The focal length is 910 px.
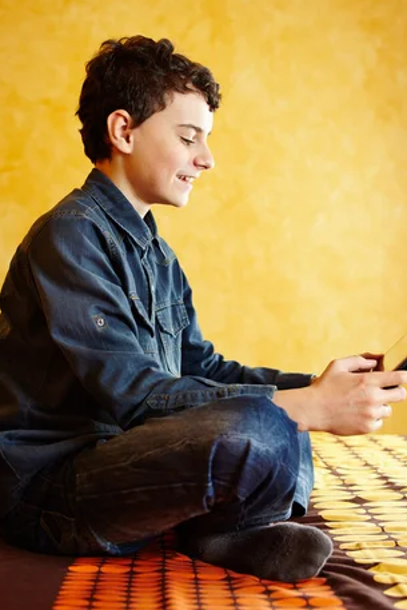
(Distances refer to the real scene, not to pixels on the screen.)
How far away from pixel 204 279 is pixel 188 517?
2133 mm

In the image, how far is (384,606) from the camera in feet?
3.31

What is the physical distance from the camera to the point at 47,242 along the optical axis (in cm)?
126

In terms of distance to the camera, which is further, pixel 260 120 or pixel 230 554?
pixel 260 120

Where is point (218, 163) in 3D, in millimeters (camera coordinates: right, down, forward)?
(52, -497, 3189)

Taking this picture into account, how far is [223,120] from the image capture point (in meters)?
3.20

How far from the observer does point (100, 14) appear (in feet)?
10.3

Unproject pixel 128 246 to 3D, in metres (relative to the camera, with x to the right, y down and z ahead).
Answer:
(-0.12, -0.09, 1.40)

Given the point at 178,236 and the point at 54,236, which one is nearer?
the point at 54,236

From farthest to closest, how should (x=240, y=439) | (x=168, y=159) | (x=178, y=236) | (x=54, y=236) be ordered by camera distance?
(x=178, y=236) > (x=168, y=159) > (x=54, y=236) > (x=240, y=439)

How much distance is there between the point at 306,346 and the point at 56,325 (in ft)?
7.01

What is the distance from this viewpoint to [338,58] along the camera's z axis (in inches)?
128

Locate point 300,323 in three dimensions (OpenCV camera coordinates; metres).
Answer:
(0.35, 0.07, 3.26)

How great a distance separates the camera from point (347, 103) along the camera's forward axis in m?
3.26

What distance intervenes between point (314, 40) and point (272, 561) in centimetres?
247

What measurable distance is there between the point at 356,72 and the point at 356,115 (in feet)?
0.51

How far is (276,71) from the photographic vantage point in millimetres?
3218

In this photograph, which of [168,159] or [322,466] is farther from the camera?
[322,466]

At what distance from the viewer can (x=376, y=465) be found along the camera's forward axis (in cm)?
190

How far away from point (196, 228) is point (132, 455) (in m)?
2.15

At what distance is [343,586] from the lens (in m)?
1.09

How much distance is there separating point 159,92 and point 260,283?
69.1 inches

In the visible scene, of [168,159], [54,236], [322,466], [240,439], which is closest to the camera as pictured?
[240,439]
